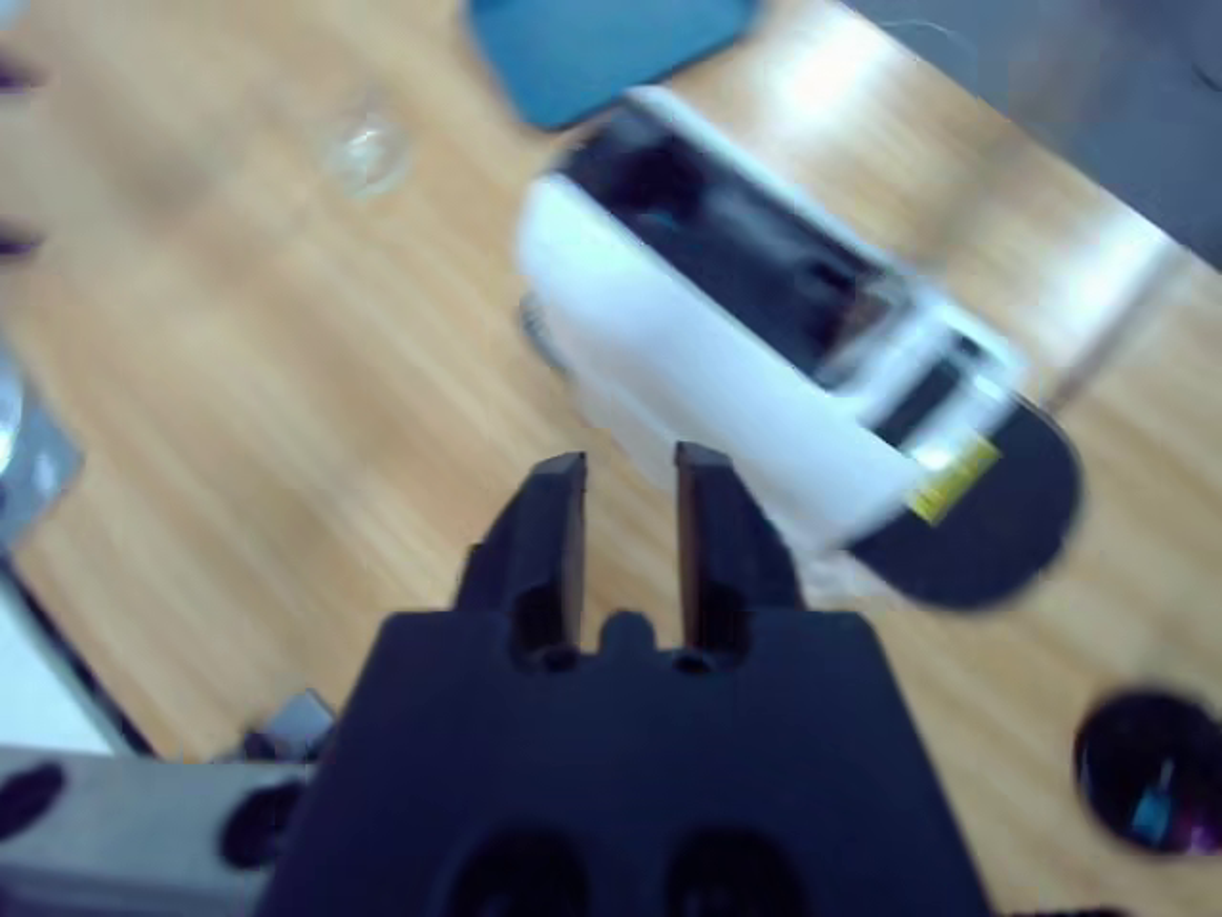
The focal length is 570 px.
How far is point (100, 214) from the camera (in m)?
0.483
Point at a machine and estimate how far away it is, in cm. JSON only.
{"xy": [764, 344], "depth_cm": 20.7}
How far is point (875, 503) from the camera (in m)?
0.207
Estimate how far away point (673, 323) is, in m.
0.221
